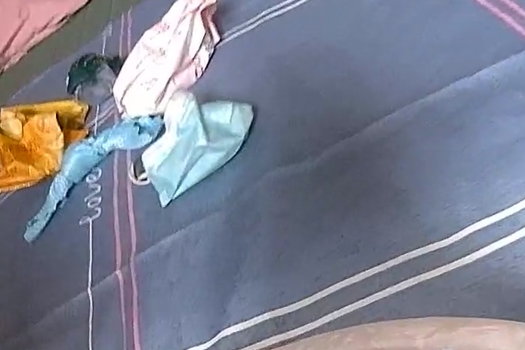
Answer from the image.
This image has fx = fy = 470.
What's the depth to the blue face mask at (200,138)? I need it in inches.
12.0 in
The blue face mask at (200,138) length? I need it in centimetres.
8.3 cm
